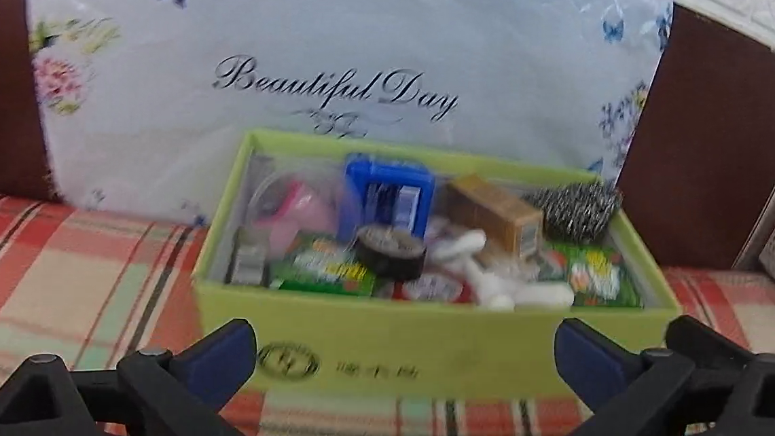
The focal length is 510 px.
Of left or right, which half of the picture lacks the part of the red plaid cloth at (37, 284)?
right
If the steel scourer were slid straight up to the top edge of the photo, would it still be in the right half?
yes
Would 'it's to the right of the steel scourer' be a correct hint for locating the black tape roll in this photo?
no
